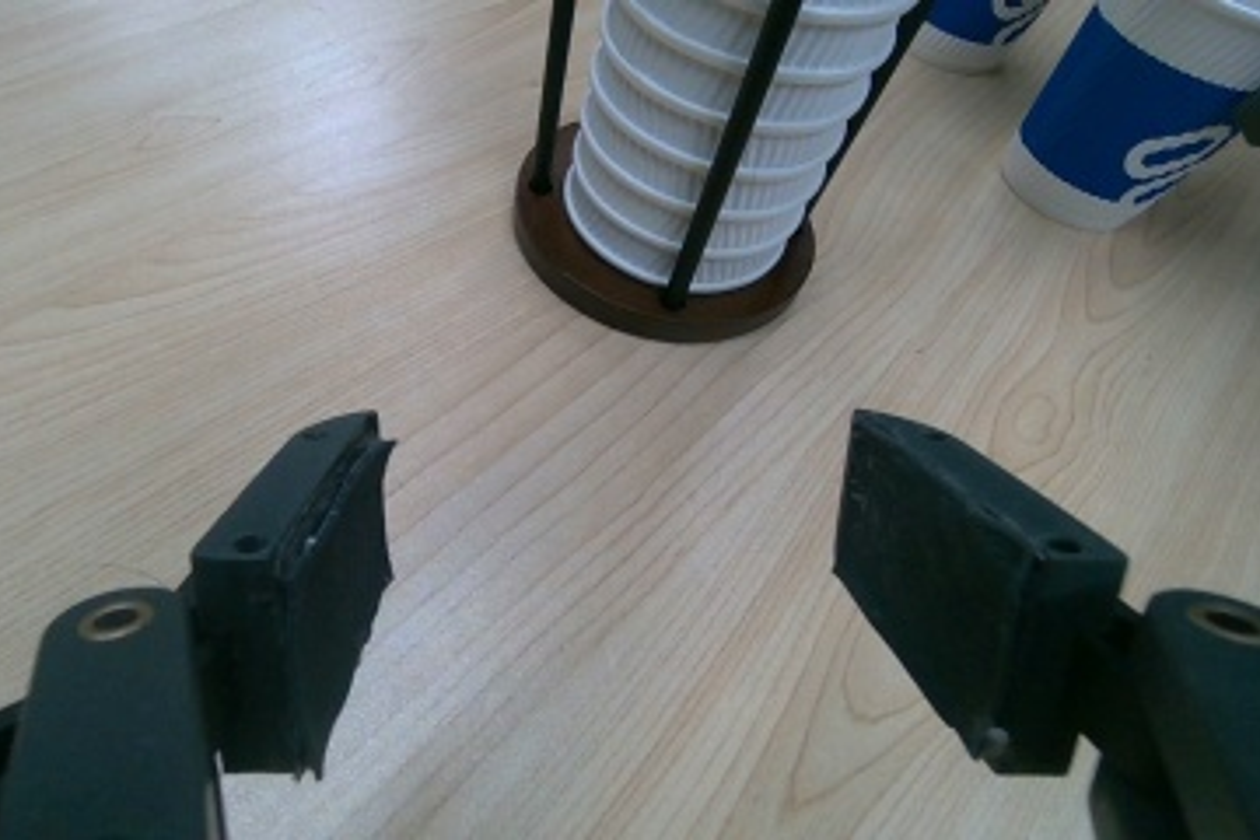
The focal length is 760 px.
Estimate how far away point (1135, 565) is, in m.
0.22
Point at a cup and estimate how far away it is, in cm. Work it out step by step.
Location: (1167, 61)
Opposite edges: (1069, 53), (1221, 146)
Size in the image = √((1221 - 1069)² + (146 - 53)²) = 178 px
True size ≈ 6.6 cm
Distance = focal length · true size / size in the image = 760 · 6.6 / 178 = 28.2 cm
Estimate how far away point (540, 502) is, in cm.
20.8
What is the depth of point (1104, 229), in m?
0.32
